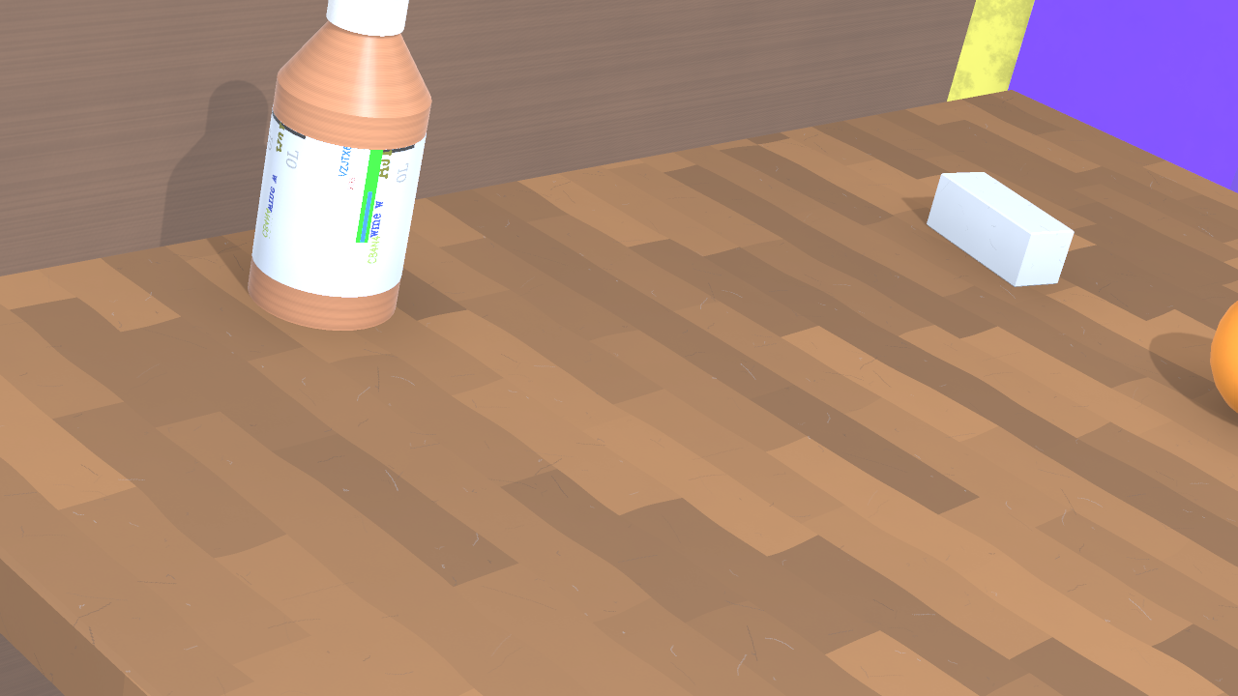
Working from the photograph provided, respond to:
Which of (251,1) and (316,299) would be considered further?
(251,1)

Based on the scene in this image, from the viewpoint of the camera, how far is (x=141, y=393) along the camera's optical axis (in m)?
0.755

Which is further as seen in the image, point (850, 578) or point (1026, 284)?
point (1026, 284)

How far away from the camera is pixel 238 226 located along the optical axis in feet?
3.156

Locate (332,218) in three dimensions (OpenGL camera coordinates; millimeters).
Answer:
(-110, 50, -808)

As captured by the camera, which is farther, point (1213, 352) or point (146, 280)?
point (1213, 352)

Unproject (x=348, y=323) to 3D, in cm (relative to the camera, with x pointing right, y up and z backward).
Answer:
(-10.7, 1.0, -83.1)

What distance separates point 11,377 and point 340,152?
14.8 centimetres

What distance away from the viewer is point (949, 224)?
1.053m

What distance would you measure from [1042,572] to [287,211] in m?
0.317

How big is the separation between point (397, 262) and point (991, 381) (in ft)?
0.878

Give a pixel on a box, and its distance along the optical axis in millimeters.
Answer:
[1000,228], 1022 millimeters

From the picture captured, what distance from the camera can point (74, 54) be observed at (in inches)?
33.63

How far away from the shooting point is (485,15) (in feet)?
3.333

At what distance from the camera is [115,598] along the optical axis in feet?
2.104

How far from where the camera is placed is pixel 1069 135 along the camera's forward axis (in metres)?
1.250

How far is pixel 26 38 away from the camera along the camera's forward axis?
834mm

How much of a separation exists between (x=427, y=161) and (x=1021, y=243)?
29.2cm
